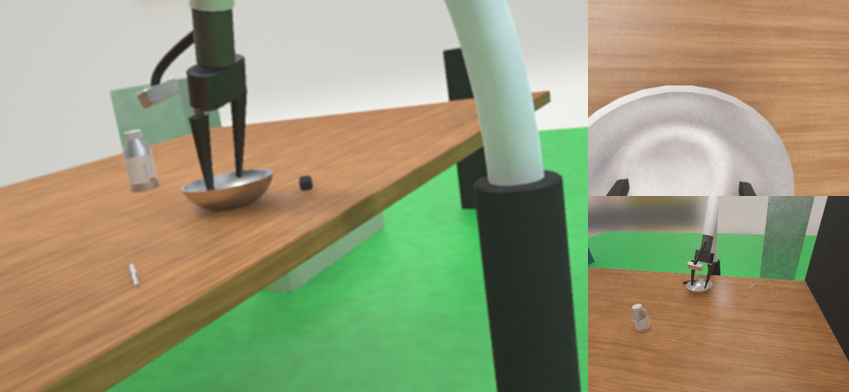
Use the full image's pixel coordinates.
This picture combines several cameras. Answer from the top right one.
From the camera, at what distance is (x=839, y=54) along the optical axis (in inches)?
6.94

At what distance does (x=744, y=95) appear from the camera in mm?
164

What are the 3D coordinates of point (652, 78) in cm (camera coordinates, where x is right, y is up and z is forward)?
(-3.9, 1.1, 14.8)

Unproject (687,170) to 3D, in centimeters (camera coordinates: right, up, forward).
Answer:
(-2.0, -4.7, 15.8)

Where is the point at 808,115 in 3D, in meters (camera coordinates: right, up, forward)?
(0.061, -0.012, 0.178)

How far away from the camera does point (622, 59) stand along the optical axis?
0.468 feet

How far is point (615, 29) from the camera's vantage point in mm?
139

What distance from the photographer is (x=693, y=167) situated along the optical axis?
159mm

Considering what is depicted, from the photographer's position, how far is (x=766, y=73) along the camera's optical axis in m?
0.17

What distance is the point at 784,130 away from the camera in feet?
0.58

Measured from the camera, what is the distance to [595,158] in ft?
0.43

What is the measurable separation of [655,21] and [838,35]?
4.63 inches

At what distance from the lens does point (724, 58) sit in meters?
0.16

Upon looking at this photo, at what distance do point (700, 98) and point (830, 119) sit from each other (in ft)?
0.34
